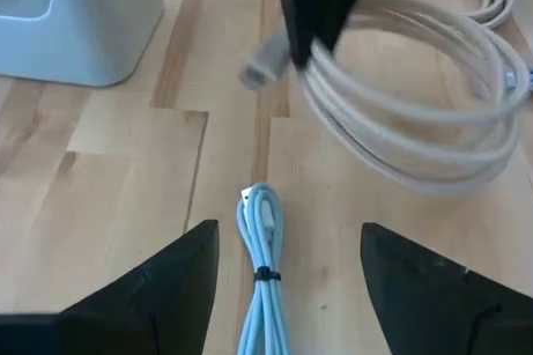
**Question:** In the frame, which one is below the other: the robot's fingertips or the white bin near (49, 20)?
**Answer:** the robot's fingertips

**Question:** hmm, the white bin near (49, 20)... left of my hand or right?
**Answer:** left

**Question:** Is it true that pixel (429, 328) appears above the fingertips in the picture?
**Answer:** no

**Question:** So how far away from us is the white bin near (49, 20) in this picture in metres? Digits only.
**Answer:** 0.224

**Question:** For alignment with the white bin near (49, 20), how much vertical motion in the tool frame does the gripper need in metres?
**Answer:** up 0.065

